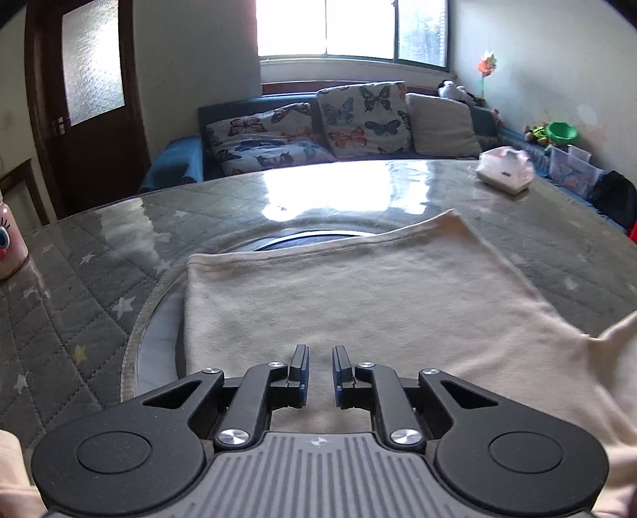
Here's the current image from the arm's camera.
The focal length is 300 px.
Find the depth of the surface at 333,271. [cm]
25.1 centimetres, roughly.
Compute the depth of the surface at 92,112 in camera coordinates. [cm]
139.2 centimetres from the camera.
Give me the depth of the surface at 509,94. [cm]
About 174.9 centimetres.
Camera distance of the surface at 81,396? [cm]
It's 14.6 centimetres away.
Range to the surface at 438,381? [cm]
About 8.5 centimetres from the camera.
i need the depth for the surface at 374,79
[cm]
213.7 centimetres, roughly.
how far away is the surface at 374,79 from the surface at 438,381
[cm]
Looks like 276.7 centimetres.
